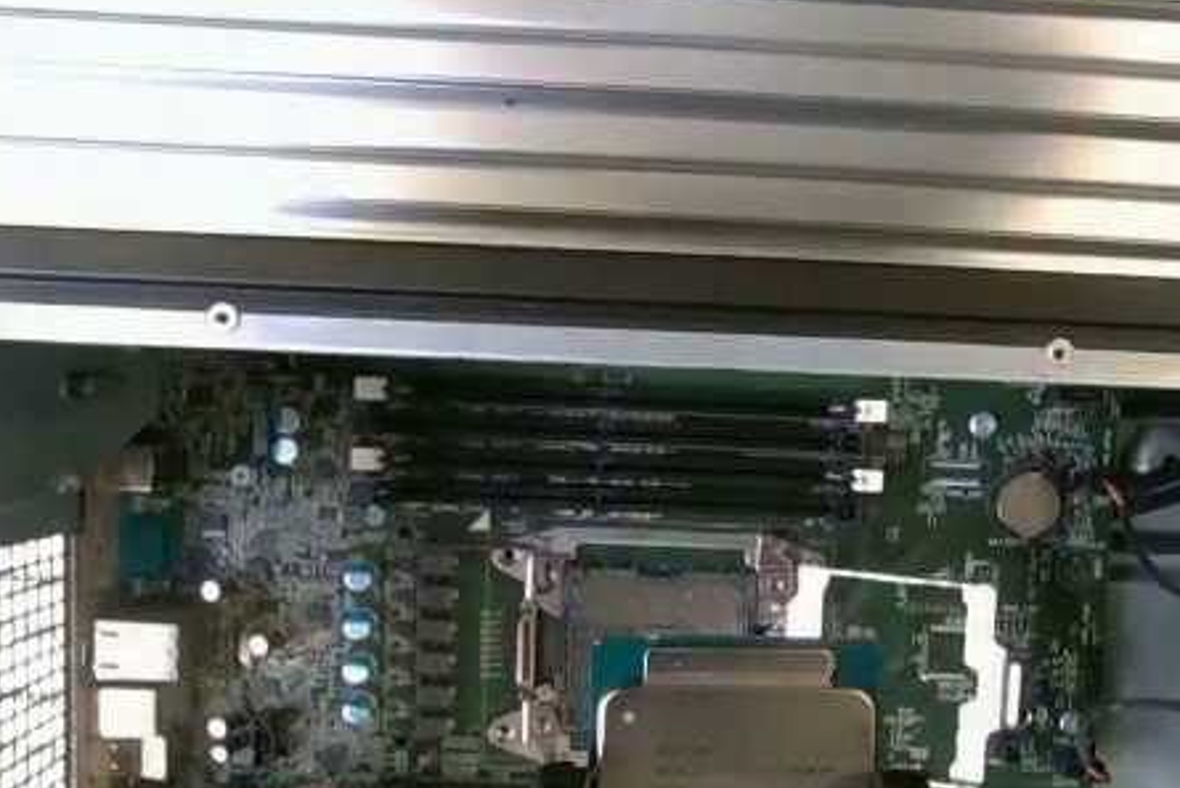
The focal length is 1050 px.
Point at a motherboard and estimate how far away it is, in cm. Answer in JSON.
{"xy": [404, 555], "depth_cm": 32.2}
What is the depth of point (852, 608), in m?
0.330
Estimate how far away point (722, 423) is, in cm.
32.3
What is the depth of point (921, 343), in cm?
17.4
